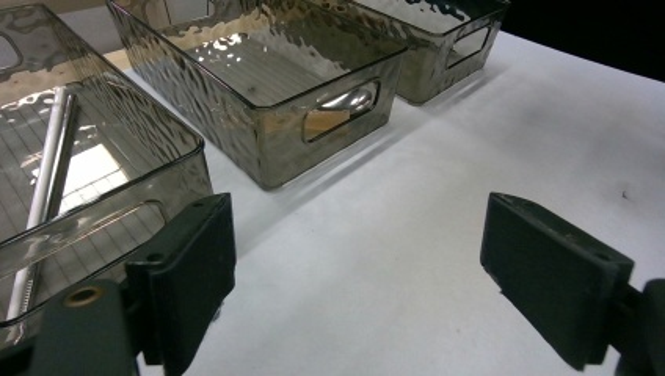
<question>If I'm looking through this camera, how far away is the point at column 424, row 86? (Unit: cm)</question>
<answer>34.5 cm</answer>
<question>The point at column 336, row 196 — depth? (Unit: cm)</question>
<answer>26.5 cm</answer>
<question>Tell me how far into the scene the point at column 363, row 108 sits, measured from the camera. (Unit: cm)</question>
<answer>28.7 cm</answer>
<question>What is the distance between the camera and the point at column 499, row 22? (Unit: cm)</question>
<answer>38.9 cm</answer>
<question>What depth does the camera see the point at column 316, row 210 at? (Unit: cm)</question>
<answer>25.4 cm</answer>
<question>What is the distance between the point at column 316, row 210 and the point at column 512, row 133, measured point to point? (Unit: cm)</question>
<answer>22.1 cm</answer>
<question>How far away from the viewer does the point at column 512, row 133 sit? (Unit: cm)</question>
<answer>33.8 cm</answer>
<question>Find the depth of the point at column 350, row 32. (Unit: cm)</question>
<answer>31.9 cm</answer>
